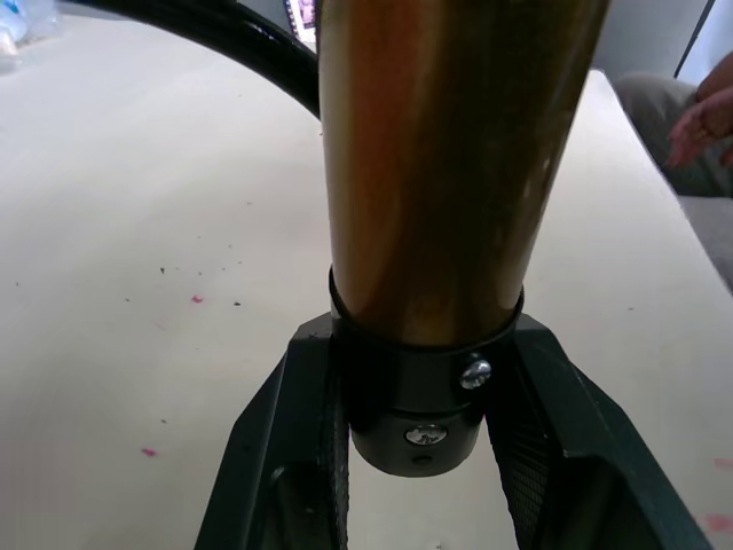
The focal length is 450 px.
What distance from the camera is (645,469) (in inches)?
2.27

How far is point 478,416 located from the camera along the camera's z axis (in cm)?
7.9

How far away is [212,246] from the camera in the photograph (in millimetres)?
220

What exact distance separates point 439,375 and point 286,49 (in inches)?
2.13

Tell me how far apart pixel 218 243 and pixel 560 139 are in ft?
0.638

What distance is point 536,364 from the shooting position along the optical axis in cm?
6.8

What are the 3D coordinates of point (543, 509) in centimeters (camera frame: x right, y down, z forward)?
(2.5, 3.3, 6.2)

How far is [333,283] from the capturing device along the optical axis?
0.072 meters

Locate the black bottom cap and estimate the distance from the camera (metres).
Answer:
(418,401), 0.071 metres

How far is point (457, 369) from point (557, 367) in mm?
16

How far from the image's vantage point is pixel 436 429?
75 millimetres

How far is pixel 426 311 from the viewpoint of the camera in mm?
61

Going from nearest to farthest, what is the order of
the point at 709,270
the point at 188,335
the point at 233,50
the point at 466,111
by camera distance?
the point at 466,111
the point at 233,50
the point at 188,335
the point at 709,270

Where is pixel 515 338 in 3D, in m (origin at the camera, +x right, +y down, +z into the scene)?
(0.025, 0.011, 0.074)

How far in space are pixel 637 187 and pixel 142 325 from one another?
0.306 metres

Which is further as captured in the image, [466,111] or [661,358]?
[661,358]

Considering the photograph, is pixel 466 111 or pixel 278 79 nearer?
pixel 466 111

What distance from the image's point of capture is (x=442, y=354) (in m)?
0.065
